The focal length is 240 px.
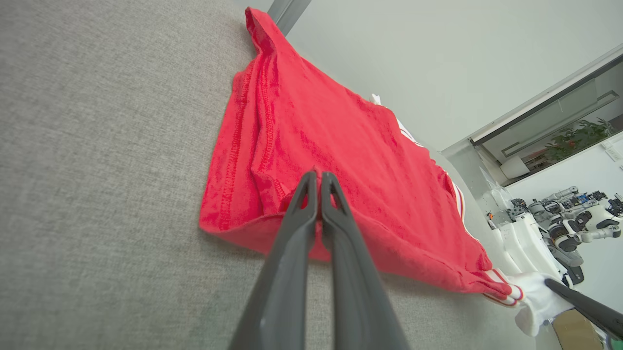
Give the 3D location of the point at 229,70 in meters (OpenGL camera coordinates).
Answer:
(-0.074, 0.088, -0.213)

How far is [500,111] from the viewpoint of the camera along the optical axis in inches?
38.79

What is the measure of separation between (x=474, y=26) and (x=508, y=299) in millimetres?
752

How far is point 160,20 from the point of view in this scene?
19.1cm

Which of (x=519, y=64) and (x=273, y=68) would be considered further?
(x=519, y=64)

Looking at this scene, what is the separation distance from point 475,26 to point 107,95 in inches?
35.55

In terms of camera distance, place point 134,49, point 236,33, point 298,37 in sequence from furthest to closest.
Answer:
1. point 298,37
2. point 236,33
3. point 134,49

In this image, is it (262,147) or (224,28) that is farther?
(224,28)

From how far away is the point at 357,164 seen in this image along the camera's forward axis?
273mm

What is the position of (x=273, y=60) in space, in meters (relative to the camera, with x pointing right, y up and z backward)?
(-0.039, 0.111, -0.242)

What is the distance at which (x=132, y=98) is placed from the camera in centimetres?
14.2

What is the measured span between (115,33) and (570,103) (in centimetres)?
543.6

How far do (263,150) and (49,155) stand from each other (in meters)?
0.112

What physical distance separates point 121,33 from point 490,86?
110.1 centimetres

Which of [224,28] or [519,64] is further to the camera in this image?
[519,64]

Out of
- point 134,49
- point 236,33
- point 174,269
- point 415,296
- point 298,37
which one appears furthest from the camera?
point 298,37

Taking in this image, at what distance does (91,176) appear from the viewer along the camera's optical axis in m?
0.111

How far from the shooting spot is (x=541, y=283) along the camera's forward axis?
11.39 inches

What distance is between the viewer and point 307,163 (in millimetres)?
216

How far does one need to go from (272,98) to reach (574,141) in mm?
5553

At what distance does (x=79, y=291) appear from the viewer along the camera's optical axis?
0.092 m

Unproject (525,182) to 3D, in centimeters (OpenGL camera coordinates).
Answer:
(298.3, -20.3, -320.8)

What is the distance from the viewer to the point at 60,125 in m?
0.112
